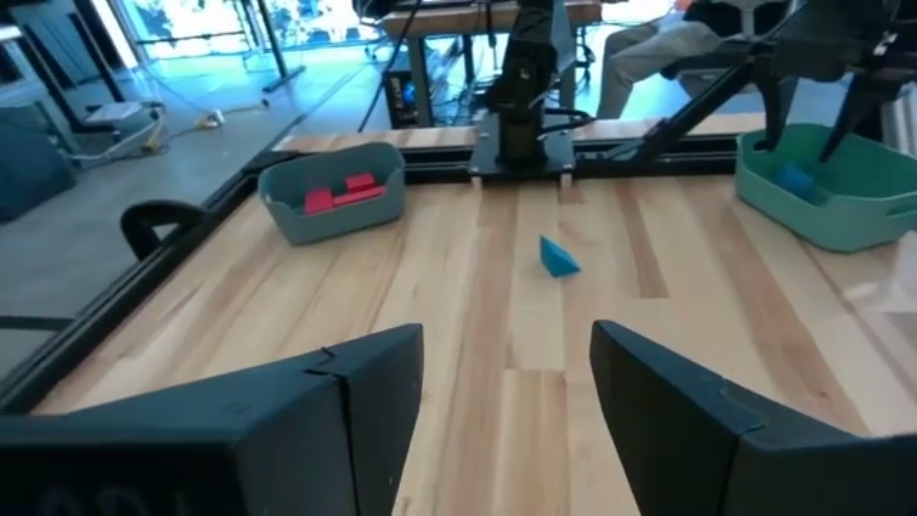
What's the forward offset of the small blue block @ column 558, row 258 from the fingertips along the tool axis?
0.299 m

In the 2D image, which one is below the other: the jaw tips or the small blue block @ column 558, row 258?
the jaw tips

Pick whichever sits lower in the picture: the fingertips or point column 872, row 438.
point column 872, row 438

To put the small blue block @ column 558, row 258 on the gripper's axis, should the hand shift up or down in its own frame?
down

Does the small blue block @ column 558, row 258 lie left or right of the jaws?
right

